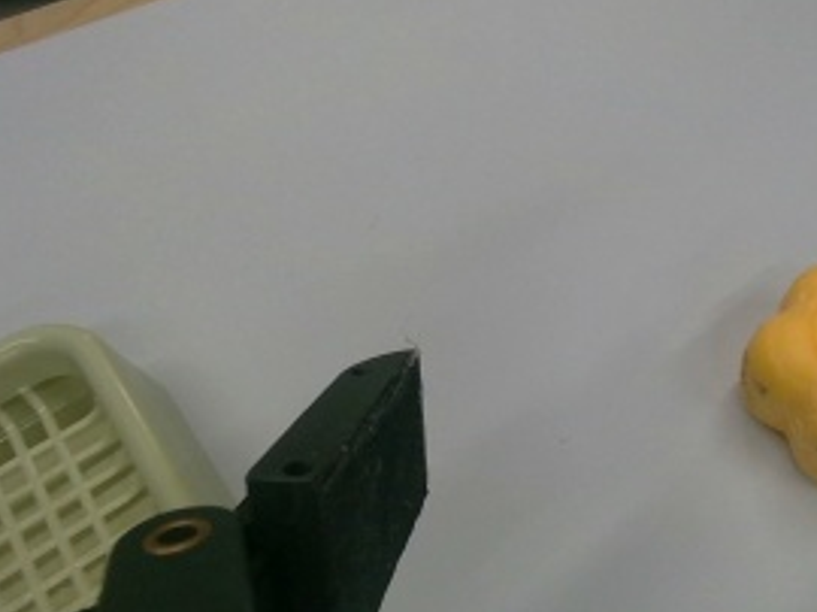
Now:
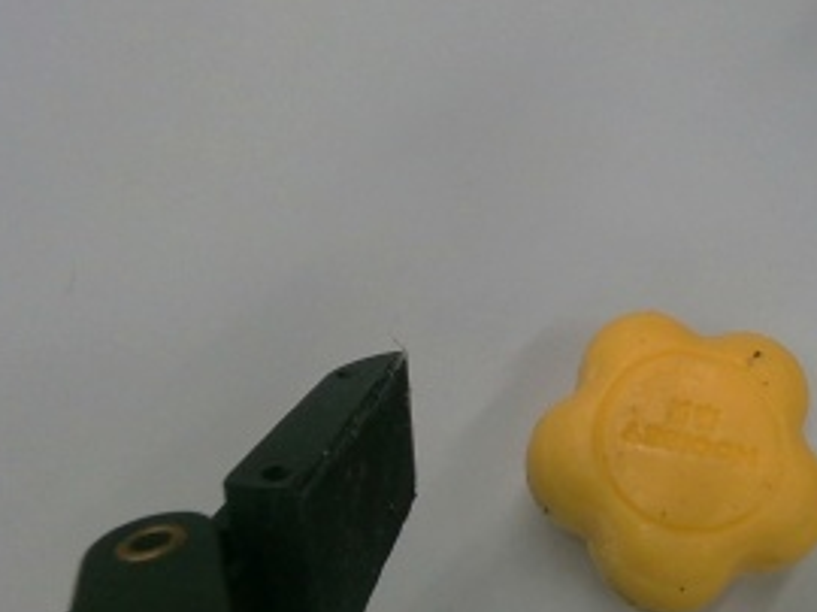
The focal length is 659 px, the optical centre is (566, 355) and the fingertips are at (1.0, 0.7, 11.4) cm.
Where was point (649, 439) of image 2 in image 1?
out of view
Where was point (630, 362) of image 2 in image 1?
out of view
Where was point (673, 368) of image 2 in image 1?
out of view
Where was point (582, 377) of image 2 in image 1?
[792, 300]
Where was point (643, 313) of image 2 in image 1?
out of view
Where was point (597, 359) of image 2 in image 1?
[806, 286]
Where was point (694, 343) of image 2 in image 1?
out of view
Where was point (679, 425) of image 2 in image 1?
out of view
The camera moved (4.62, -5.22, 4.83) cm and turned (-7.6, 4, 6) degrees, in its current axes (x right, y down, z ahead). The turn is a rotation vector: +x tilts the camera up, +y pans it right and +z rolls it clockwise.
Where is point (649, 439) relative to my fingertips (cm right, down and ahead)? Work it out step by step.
Same point in image 1: out of view, so can't triangulate
Depth ≈ 13.1 cm
Right of the camera = (x − centre x) × depth / focal length = (649 − 566) × 13.1 / 659 = 1.6 cm
Down from the camera = (y − centre y) × depth / focal length = (439 − 355) × 13.1 / 659 = 1.7 cm
Offset = (right, down, depth) − fingertips = (1.6, 1.7, 13.1) − (1.0, 0.7, 11.4) = (0.6, 1.0, 1.7) cm
Between the fingers? maybe
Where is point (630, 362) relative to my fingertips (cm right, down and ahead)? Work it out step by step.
Same point in image 1: out of view, so can't triangulate
Depth ≈ 14.0 cm
Right of the camera = (x − centre x) × depth / focal length = (630 − 566) × 14.0 / 659 = 1.4 cm
Down from the camera = (y − centre y) × depth / focal length = (362 − 355) × 14.0 / 659 = 0.1 cm
Offset = (right, down, depth) − fingertips = (1.4, 0.1, 14.0) − (1.0, 0.7, 11.4) = (0.4, -0.6, 2.6) cm
Between the fingers? no
